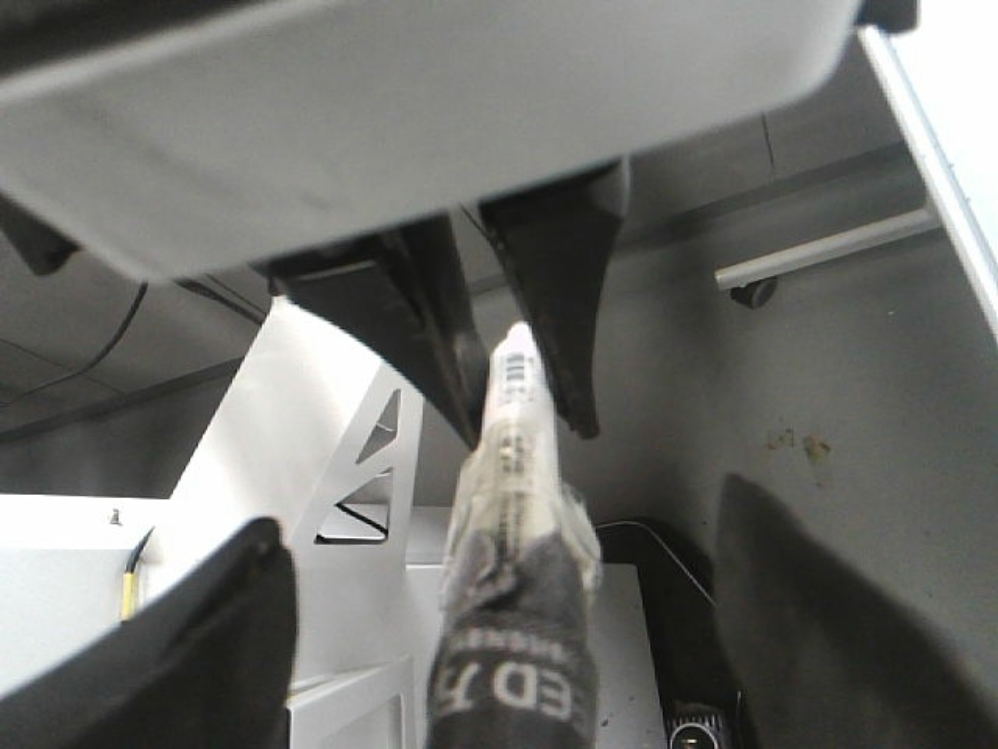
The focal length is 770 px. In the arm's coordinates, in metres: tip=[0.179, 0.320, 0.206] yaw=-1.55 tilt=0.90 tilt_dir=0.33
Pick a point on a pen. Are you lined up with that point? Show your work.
Pen: at (515, 439)
Going straight down, the gripper lands at: (513, 567)
Gap right in the image ~ -0.006 m
Gap up in the image ~ 0.028 m
Image right, in the arm's axes = (cos(yaw), sin(yaw)) = (cos(-1.55), sin(-1.55)) = (0.021, -1.000)
Image up, in the arm's axes = (-sin(yaw), cos(yaw)) = (1.000, 0.021)
Move = gap right * image right + gap up * image up = -0.006 * (0.021, -1.000) + 0.028 * (1.000, 0.021) = (0.028, 0.007) m
Goal = tip + move = (0.179, 0.320) + (0.028, 0.007) = (0.207, 0.327) m
Distance to move = sqrt(0.028**2 + 0.007**2) = 0.029 m
Lined up (within 0.02 m)? 0.029 >= 0.02, so no
